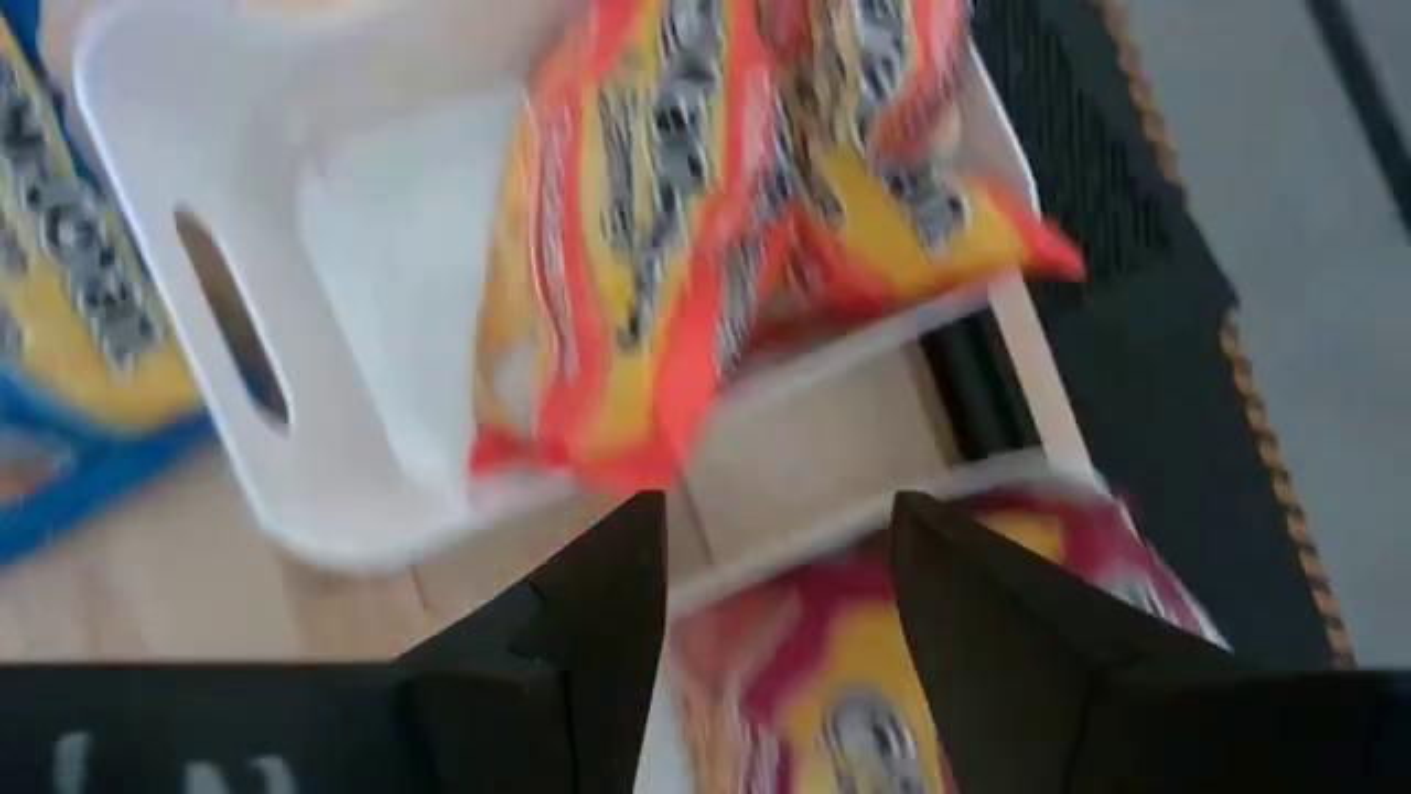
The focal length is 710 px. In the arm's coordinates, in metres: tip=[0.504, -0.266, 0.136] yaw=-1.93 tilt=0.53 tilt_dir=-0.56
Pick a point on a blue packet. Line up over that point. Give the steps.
Blue packet: at (100, 400)
Going straight down, the gripper lands at: (700, 518)
Gap right in the picture ≈ -0.160 m
Gap up in the picture ≈ 0.028 m
Picture right, in the arm's axes = (cos(yaw), sin(yaw)) = (cos(-1.93), sin(-1.93)) = (-0.352, -0.936)
Picture up, in the arm's axes = (-sin(yaw), cos(yaw)) = (0.936, -0.352)
Move = gap right · picture right + gap up · picture up = -0.160 · (-0.352, -0.936) + 0.028 · (0.936, -0.352) = (0.083, 0.140) m
New position = tip + move = (0.504, -0.266) + (0.083, 0.140) = (0.587, -0.126) m
Length of the move = √(0.083² + 0.140²) = 0.163 m
Lined up before the move (within 0.02 m)? 0.163 ≥ 0.02, so no
